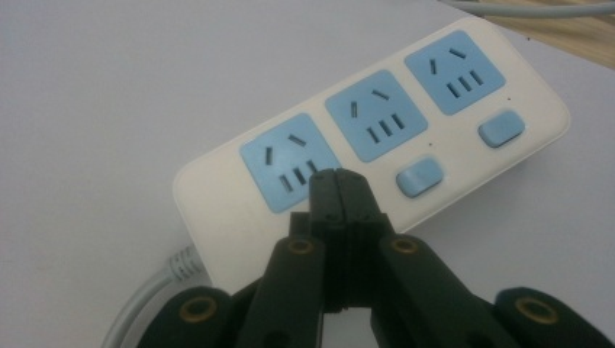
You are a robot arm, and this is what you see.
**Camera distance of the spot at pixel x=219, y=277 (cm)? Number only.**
12.1

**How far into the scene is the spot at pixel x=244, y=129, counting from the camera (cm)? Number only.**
17.0

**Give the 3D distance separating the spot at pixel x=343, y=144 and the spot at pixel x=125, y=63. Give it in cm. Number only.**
14.1

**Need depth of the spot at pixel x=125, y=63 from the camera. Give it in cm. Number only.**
18.3

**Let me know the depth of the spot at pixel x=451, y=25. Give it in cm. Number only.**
14.8

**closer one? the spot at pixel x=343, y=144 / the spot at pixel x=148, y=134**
spot at pixel x=343, y=144

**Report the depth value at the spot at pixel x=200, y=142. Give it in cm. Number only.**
16.8

